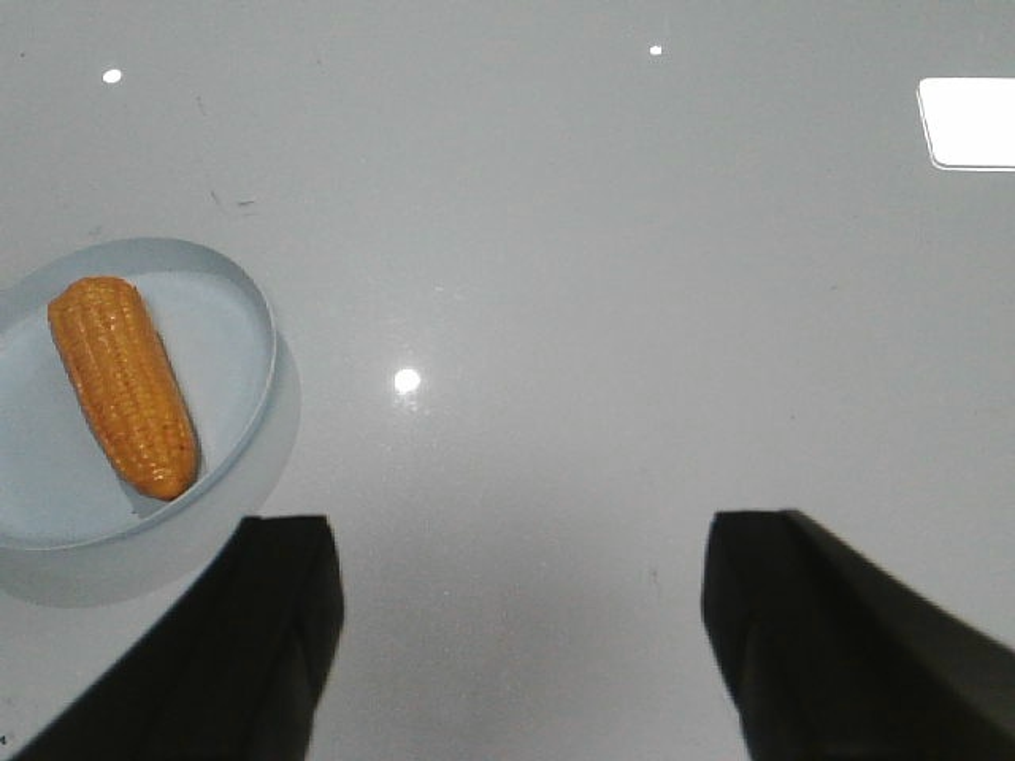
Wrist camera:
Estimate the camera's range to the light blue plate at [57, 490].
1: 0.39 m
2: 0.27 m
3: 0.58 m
1
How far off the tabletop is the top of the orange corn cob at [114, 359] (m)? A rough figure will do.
0.04 m
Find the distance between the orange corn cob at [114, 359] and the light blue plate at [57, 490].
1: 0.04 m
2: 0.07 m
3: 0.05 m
2
